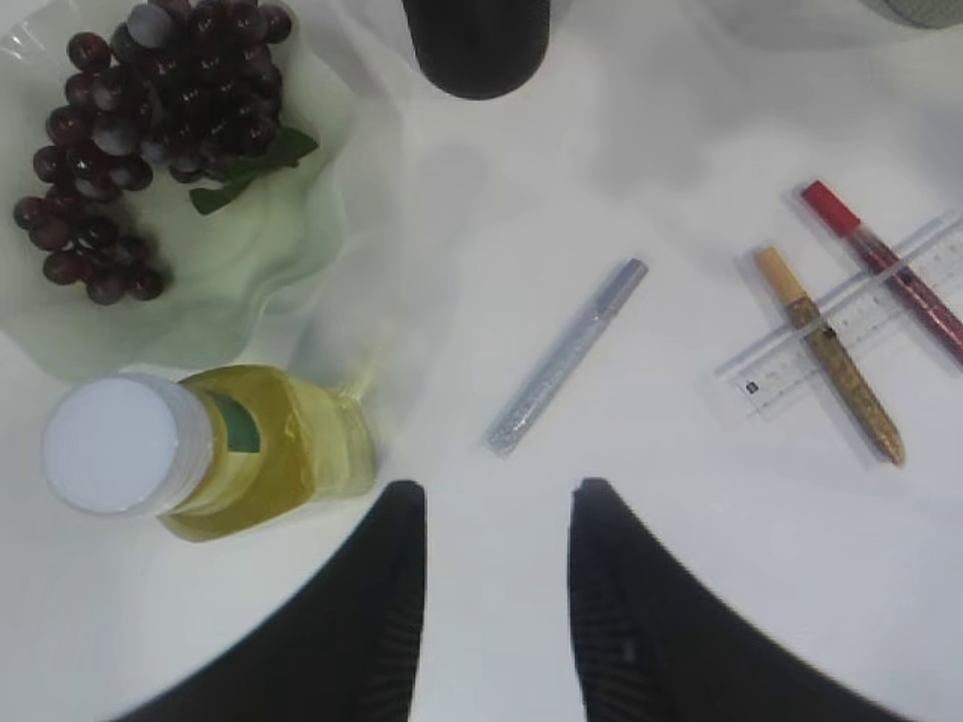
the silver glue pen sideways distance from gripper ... right: 4.0 cm
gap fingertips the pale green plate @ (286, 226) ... 33.2 cm
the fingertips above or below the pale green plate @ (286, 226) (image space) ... below
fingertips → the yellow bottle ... 13.2 cm
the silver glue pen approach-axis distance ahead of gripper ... 26.4 cm
